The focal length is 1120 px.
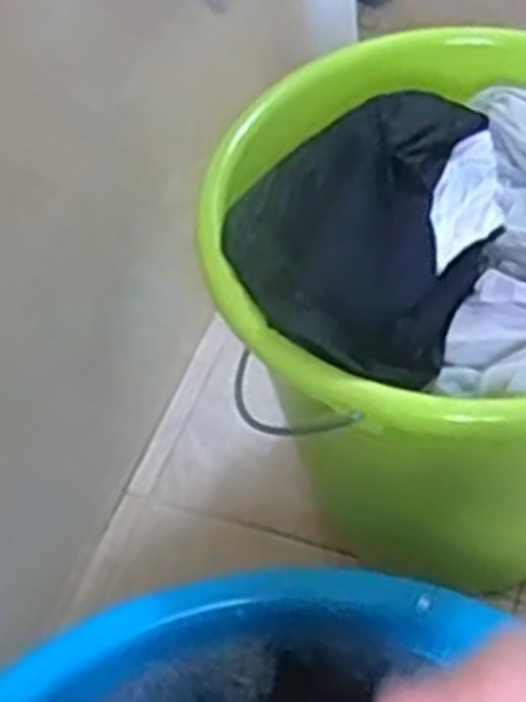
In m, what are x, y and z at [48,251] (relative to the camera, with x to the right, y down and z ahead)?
(-0.135, -0.063, 0.729)

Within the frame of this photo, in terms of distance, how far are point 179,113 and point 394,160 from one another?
0.230 meters

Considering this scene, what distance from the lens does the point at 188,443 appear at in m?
0.940

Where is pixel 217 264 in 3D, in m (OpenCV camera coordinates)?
(-0.025, -0.049, 0.645)

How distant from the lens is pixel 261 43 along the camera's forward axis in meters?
0.991

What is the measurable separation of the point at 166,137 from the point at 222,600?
0.329 metres

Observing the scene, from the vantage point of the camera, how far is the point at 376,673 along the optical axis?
671 mm

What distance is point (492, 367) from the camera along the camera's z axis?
0.606 meters

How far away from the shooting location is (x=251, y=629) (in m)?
0.667

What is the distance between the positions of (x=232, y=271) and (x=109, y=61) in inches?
7.04

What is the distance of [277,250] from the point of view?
62.6cm

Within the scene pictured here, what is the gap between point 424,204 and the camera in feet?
2.018

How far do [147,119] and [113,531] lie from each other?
0.327 metres

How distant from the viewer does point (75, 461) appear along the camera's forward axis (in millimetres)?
846

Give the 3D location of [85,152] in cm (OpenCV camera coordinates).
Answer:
(-11.0, -12.5, 72.0)

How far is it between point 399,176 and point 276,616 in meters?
0.266

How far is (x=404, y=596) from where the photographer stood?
64.4cm
